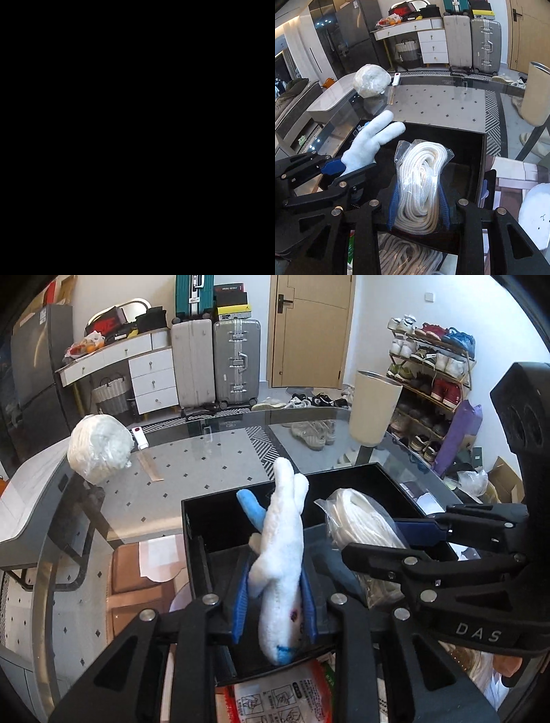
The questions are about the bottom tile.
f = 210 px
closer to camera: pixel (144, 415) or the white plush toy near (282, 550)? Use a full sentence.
In the depth comparison of pixel (144, 415) and the white plush toy near (282, 550), the closer one is the white plush toy near (282, 550).
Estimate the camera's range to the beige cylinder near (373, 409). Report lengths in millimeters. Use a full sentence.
The camera sees the beige cylinder near (373, 409) at a depth of 289 mm.
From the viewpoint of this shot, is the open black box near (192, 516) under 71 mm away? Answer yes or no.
no
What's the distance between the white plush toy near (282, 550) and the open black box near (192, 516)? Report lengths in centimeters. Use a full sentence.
The 3D distance between the white plush toy near (282, 550) and the open black box near (192, 516) comes to 7.7 cm.
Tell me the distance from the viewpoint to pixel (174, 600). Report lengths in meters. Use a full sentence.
Pixel (174, 600) has a depth from the camera of 0.152 m.
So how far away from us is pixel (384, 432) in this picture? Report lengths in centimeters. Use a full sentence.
The range from the camera to pixel (384, 432) is 32.2 cm.
